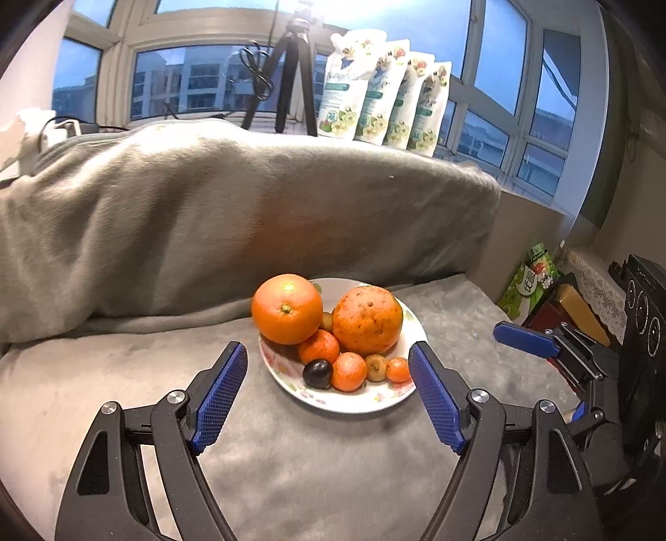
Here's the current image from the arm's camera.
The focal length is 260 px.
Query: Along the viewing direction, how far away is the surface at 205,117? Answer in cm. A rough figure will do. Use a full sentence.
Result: In camera coordinates, the surface at 205,117 has a depth of 70 cm.
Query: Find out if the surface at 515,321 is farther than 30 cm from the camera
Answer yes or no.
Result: yes
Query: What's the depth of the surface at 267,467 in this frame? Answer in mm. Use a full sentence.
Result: From the viewpoint of this photo, the surface at 267,467 is 159 mm away.
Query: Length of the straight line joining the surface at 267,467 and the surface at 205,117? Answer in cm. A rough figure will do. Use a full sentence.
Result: The real-world distance between the surface at 267,467 and the surface at 205,117 is approximately 98 cm.
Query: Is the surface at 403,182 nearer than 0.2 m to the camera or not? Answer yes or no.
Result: no
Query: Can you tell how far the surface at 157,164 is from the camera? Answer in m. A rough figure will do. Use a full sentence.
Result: The distance between the lens and the surface at 157,164 is 0.17 m.
